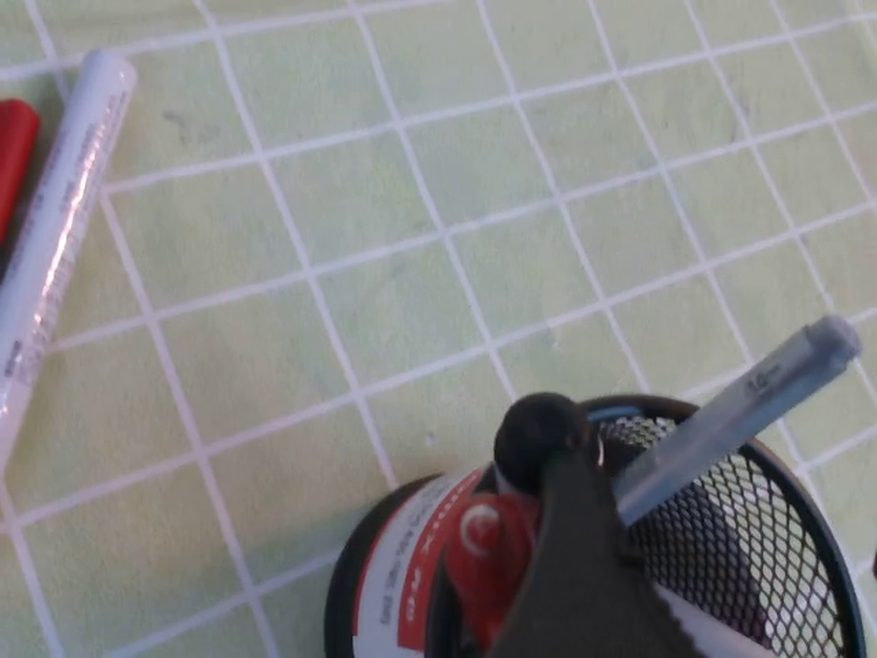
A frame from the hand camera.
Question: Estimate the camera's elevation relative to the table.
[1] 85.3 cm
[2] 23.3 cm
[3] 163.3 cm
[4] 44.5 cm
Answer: 2

